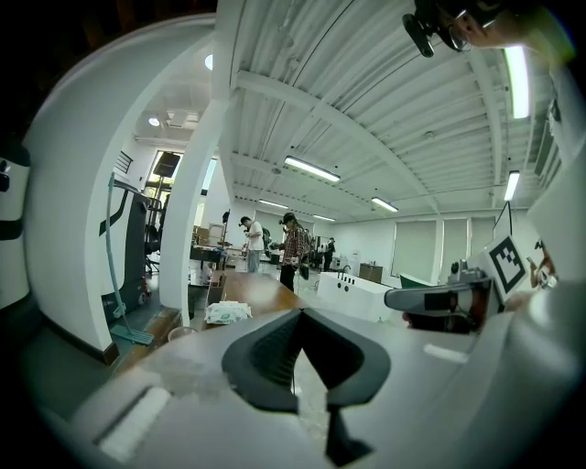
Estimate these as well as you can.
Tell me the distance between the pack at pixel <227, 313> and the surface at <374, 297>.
1.96 m
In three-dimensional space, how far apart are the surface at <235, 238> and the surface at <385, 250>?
5.79 m
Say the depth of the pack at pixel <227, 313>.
0.48 m
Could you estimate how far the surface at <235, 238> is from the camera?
5.34 m
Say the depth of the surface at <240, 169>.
3.34 m
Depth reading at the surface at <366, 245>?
5.13 m
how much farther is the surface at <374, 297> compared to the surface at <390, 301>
1.60 m
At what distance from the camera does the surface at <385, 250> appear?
4.51 m
